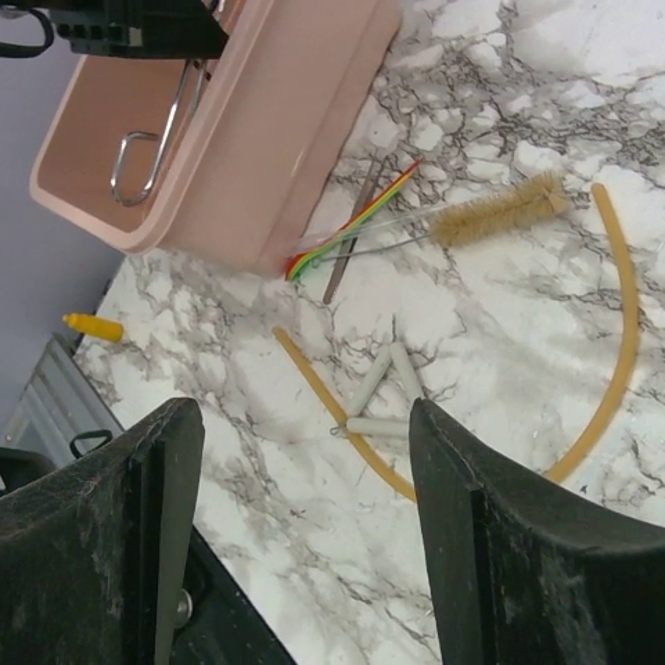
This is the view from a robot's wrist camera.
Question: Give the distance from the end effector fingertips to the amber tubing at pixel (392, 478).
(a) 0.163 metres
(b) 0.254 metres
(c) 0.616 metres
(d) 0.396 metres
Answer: b

